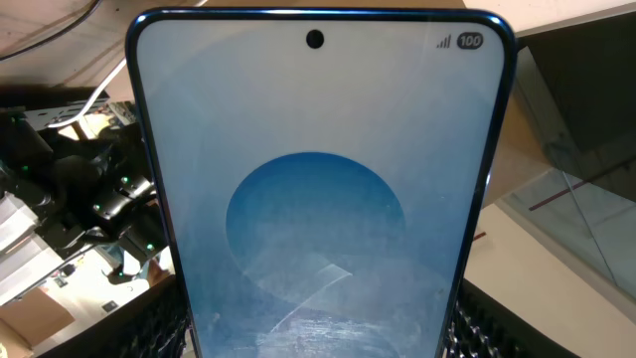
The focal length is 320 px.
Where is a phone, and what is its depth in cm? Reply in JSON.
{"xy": [321, 112], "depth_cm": 6.6}
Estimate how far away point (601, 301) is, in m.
2.345
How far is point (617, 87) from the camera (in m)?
0.621
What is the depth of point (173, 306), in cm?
8.3
